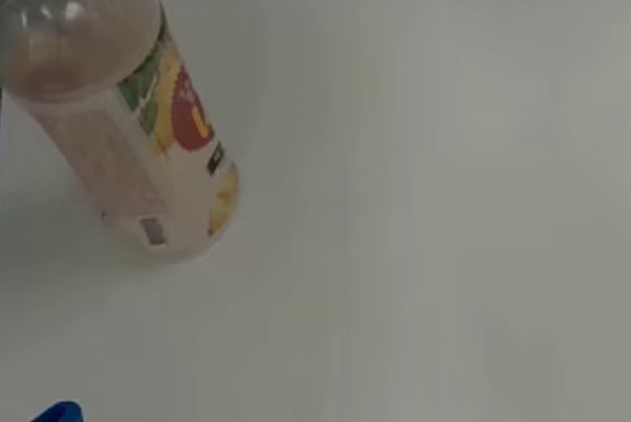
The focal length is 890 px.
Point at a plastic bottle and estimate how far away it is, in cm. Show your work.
Pixel: (104, 104)
Endpoints: (24, 112), (162, 6)
Size in pixels = sqrt((162 - 24)^2 + (112 - 6)^2) = 174 px
Real size ≈ 6.6 cm
Depth = focal length * real size / size in pixels = 890 * 6.6 / 174 = 33.8 cm
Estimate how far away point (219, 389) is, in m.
0.41
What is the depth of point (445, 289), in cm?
43.1
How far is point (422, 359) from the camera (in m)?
0.41
